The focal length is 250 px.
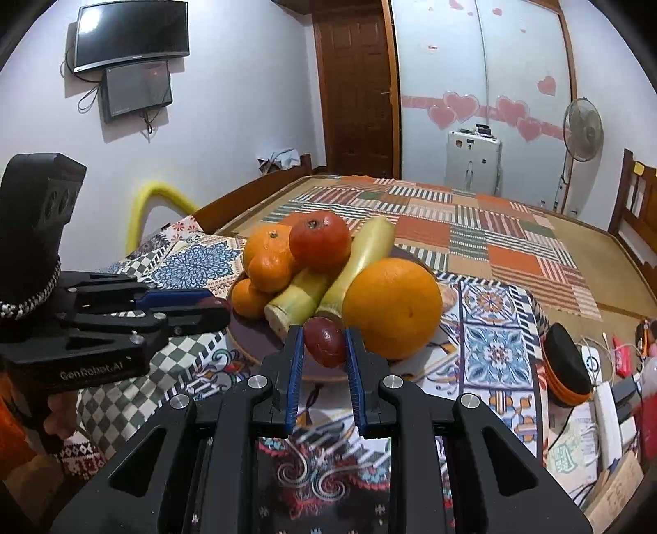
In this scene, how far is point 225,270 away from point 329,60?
2836 millimetres

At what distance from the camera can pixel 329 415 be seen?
0.149m

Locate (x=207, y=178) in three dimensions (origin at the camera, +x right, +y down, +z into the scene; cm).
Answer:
(-73.3, -60.4, 144.3)

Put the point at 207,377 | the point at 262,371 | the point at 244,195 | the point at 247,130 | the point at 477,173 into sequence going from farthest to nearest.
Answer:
the point at 247,130, the point at 477,173, the point at 244,195, the point at 207,377, the point at 262,371

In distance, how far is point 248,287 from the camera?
0.665 feet

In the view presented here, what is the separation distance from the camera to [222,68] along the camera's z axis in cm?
122.8

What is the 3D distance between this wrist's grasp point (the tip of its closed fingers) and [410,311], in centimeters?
5.0

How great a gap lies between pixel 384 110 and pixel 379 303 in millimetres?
2654

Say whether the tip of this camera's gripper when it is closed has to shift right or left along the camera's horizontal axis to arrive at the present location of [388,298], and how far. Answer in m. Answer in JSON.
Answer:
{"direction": "right", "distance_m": 0.036}

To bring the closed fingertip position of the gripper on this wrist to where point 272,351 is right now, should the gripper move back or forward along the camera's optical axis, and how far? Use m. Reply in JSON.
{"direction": "forward", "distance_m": 0.054}

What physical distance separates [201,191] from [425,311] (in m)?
1.616

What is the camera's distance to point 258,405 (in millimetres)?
71

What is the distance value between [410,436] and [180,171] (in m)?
1.589

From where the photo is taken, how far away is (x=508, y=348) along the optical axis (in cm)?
16.8

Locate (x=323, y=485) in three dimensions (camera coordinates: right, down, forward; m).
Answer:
(0.002, 0.123, 0.108)

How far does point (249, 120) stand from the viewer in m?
1.639

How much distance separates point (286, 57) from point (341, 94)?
0.733 metres

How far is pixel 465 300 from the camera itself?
0.225 metres

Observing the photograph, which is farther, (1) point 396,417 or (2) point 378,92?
(2) point 378,92

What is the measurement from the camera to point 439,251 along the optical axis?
64.0 cm

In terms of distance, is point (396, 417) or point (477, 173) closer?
point (396, 417)

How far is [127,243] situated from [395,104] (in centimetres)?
200.1

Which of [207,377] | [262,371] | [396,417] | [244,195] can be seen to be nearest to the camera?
[396,417]

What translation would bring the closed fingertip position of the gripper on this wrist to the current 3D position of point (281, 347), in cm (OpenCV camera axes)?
(-3.2, 2.1, 5.9)

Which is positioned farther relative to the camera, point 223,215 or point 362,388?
point 223,215

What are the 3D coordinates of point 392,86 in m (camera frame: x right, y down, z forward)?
(0.538, -1.403, 1.488)

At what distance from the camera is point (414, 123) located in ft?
5.379
